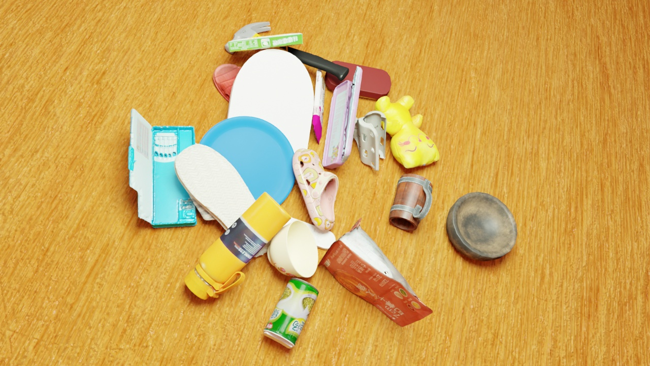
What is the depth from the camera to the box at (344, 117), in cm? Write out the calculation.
Edge pixels: (356, 66), (341, 164)
Physical size across the view ≈ 22.9 cm
Apparent size = √((356 - 341)² + (164 - 66)²) = 99 px
Focal length ≈ 470 px
Depth = focal length × physical size / apparent size = 470 × 22.9 / 99 = 108.7 cm
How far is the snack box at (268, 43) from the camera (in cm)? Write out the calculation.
Edge pixels: (224, 47), (302, 37)
Physical size across the view ≈ 18.6 cm
Apparent size = √((302 - 224)² + (47 - 37)²) = 79 px
Depth = focal length × physical size / apparent size = 470 × 18.6 / 79 = 110.7 cm
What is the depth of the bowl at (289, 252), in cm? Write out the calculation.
Edge pixels: (293, 219), (293, 277)
Physical size across the view ≈ 12.0 cm
Apparent size = 277 - 219 = 58 px
Depth = focal length × physical size / apparent size = 470 × 12.0 / 58 = 97.2 cm
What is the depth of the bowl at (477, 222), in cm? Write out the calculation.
Edge pixels: (446, 227), (516, 227)
Physical size across the view ≈ 16.5 cm
Apparent size = 516 - 446 = 70 px
Depth = focal length × physical size / apparent size = 470 × 16.5 / 70 = 110.8 cm
